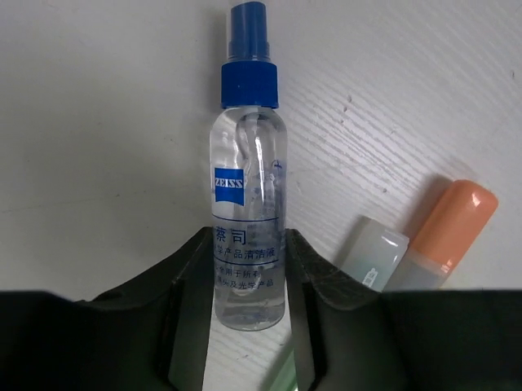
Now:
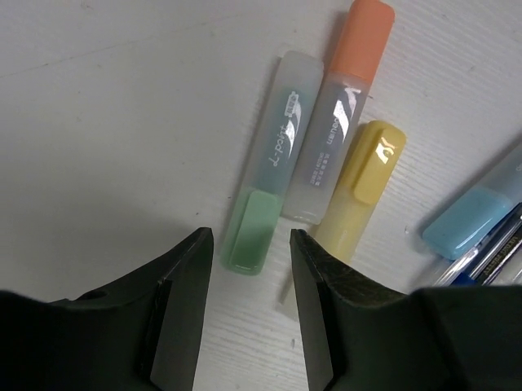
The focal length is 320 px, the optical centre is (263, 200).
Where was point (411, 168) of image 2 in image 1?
hidden
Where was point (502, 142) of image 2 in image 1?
out of view
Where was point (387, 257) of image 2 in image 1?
out of view
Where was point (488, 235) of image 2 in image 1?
out of view
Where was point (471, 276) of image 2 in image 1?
out of view
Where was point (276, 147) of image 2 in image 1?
hidden
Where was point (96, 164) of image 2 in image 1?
hidden
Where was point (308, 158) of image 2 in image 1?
hidden
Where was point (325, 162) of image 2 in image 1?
hidden
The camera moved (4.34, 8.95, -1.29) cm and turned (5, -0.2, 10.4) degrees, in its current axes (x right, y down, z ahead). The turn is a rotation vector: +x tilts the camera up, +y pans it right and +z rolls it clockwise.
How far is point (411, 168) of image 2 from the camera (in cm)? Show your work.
In image 1: hidden, so can't triangulate
Depth by eye ≈ 18.5 cm
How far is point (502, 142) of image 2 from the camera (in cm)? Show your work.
In image 1: out of view, so can't triangulate
Depth by eye ≈ 19.1 cm
